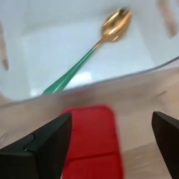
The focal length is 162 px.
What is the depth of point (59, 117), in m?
0.10
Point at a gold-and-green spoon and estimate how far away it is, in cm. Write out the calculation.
Position in the image: (94, 47)
Endpoints: (60, 90), (129, 10)
Size in the image = sqrt((129 - 60)**2 + (90 - 10)**2) = 106 px
Real size ~ 15.3 cm
Distance from the camera = focal length * real size / size in the image = 162 * 15.3 / 106 = 23.4 cm
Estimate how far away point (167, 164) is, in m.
0.09
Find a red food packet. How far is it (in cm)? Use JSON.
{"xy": [88, 134], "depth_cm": 12.3}
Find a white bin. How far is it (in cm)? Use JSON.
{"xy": [9, 89], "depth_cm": 14.8}
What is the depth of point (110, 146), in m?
0.12
